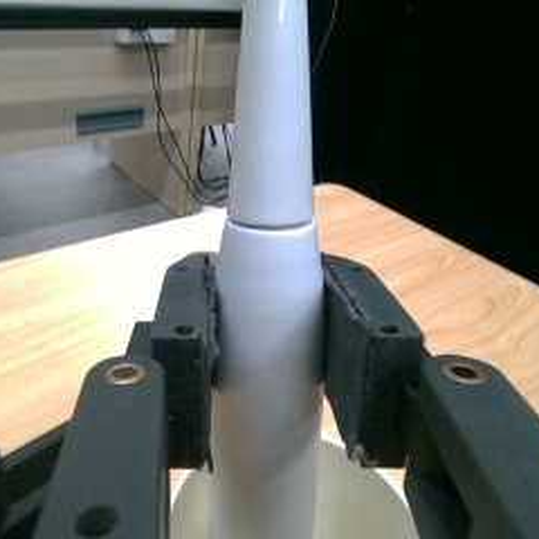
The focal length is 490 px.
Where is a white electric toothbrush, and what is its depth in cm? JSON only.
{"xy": [268, 396], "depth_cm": 9.4}
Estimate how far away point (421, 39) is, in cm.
100.4
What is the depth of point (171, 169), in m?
1.73
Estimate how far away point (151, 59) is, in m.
1.43
